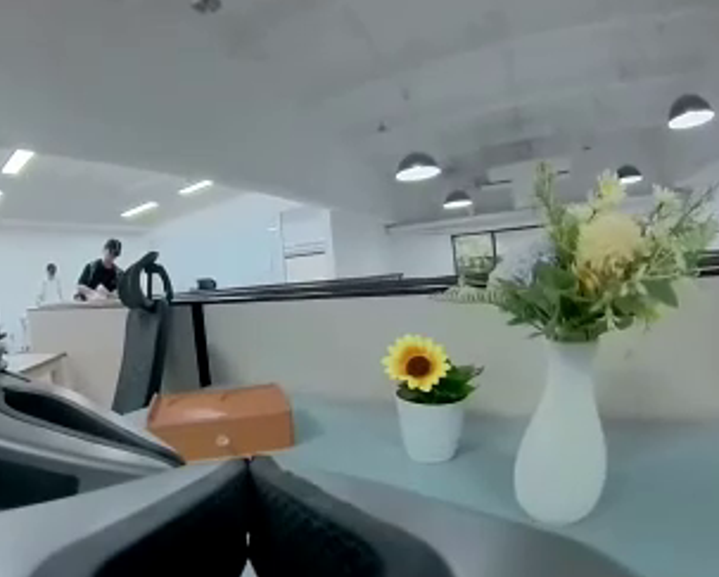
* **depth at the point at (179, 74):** 8 feet
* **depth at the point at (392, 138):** 16 feet
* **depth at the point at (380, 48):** 11 feet
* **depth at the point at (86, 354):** 4 feet
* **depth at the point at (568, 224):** 1 foot
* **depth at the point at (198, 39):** 9 feet
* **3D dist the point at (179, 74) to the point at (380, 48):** 7 feet
